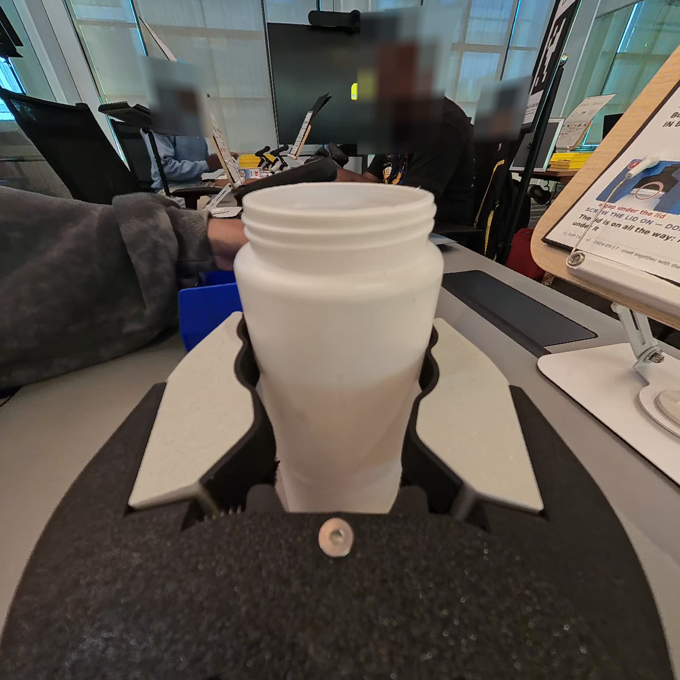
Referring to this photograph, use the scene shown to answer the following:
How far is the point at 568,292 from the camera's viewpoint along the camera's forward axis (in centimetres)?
206.1

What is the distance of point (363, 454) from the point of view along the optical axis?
11.1cm

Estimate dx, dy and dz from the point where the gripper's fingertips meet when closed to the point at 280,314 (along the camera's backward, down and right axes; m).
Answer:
(0.062, 0.003, -0.016)

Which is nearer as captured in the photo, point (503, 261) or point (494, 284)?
point (494, 284)

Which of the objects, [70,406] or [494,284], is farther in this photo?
[494,284]

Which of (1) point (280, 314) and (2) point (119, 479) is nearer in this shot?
(2) point (119, 479)

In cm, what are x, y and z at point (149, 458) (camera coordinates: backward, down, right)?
(-6.5, 2.7, -4.4)

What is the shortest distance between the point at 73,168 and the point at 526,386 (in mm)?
1361

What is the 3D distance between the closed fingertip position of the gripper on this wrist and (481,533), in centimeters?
10.6

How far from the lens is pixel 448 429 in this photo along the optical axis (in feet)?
0.240

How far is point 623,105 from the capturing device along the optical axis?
4.452 meters

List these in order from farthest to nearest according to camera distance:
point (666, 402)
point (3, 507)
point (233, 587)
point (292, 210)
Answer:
1. point (666, 402)
2. point (3, 507)
3. point (292, 210)
4. point (233, 587)

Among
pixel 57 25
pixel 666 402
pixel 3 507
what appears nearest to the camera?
pixel 3 507

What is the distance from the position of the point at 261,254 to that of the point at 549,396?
0.329 m

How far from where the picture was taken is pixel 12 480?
22.2cm

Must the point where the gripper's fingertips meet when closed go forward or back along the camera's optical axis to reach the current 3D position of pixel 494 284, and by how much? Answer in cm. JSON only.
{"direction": "forward", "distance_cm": 38.1}

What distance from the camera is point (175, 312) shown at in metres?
0.389

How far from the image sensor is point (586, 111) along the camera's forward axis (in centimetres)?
252.9

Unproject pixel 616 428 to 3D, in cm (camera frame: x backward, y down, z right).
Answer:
(-25.3, 7.8, 24.5)

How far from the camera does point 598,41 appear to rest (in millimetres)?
4069

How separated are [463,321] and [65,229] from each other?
1.624ft

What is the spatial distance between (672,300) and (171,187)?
233.8cm

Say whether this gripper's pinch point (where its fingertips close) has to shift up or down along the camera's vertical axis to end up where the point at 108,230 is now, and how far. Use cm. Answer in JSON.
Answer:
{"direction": "up", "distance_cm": 11.3}

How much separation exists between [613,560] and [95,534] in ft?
0.305

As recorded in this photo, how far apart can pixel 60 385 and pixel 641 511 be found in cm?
53.2

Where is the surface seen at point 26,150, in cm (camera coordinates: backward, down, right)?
(-342.6, -227.3, -376.6)

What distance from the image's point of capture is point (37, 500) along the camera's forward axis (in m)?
0.209
